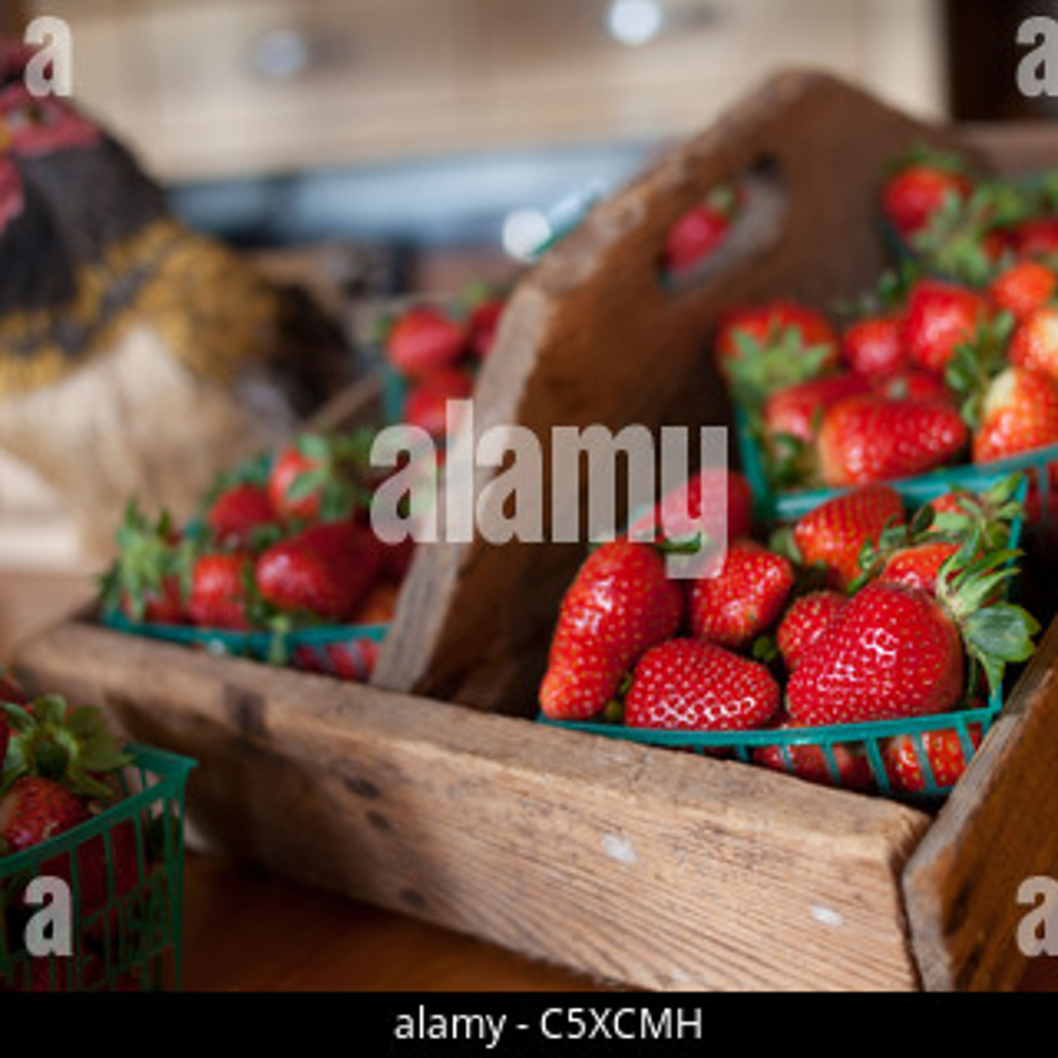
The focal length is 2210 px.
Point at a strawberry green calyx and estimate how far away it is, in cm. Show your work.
Position in the image: (986, 606)
Opposite edges: (970, 533), (1000, 689)
Size in the image = sqrt((1000 - 970)^2 + (689 - 533)^2) = 159 px
Actual size: about 3.5 cm
Distance from the camera = focal length * actual size / size in the image = 2210 * 3.5 / 159 = 48.6 cm
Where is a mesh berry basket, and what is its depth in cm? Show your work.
Position in the image: (854, 742)
Opposite edges: (540, 722), (1013, 586)
Size in the image = sqrt((1013 - 540)^2 + (722 - 586)^2) = 492 px
Actual size: about 10.7 cm
Distance from the camera = focal length * actual size / size in the image = 2210 * 10.7 / 492 = 48.1 cm
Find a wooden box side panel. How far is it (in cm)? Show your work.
Position in the image: (517, 821)
Opposite edges: (14, 669), (907, 934)
Size in the image = sqrt((907 - 14)^2 + (934 - 669)^2) = 931 px
Actual size: about 21.3 cm
Distance from the camera = focal length * actual size / size in the image = 2210 * 21.3 / 931 = 50.6 cm
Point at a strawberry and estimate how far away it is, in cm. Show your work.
Position in the image: (910, 646)
Opposite edges: (788, 705), (1016, 606)
Size in the image = sqrt((1016 - 788)^2 + (705 - 606)^2) = 249 px
Actual size: about 5.4 cm
Distance from the camera = focal length * actual size / size in the image = 2210 * 5.4 / 249 = 47.9 cm
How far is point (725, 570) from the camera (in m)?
0.526
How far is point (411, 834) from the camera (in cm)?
53.1
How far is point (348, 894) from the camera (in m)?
0.563
